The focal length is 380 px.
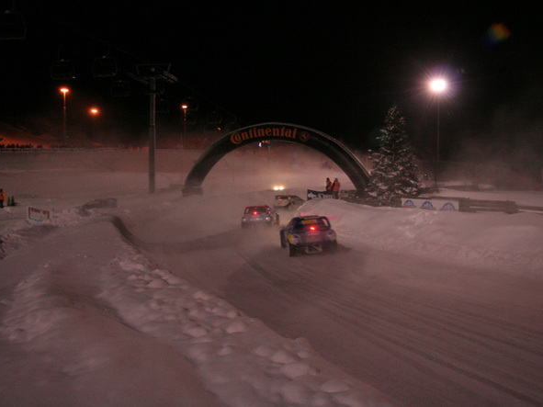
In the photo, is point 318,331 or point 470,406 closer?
point 470,406

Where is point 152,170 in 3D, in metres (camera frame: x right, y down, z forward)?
(-9.44, -2.62, 30.26)

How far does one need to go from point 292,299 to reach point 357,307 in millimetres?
1425

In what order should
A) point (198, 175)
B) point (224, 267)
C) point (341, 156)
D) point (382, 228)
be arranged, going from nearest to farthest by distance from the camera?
point (224, 267) → point (382, 228) → point (341, 156) → point (198, 175)

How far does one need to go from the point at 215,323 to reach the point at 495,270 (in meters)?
7.95

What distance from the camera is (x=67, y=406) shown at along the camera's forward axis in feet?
10.2

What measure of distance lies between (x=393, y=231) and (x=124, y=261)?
392 inches

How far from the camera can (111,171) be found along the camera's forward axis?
6390cm

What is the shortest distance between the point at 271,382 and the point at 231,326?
1.73 metres

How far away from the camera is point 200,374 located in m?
3.93

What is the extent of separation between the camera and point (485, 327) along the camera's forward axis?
5910mm

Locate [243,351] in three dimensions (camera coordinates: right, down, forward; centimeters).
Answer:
(-33, 177, 454)

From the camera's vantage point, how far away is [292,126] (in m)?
28.9

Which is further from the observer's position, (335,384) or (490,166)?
(490,166)

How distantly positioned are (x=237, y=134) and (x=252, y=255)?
61.5ft

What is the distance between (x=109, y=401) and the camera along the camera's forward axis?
3209 mm

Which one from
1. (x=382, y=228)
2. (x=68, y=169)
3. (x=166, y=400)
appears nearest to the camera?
(x=166, y=400)

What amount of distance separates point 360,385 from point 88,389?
255 centimetres

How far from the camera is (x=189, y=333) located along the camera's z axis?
5.14 meters

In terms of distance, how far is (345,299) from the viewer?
7.80 m

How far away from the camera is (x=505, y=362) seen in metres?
4.72

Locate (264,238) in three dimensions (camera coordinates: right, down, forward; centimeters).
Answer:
(-33, 160, 1734)
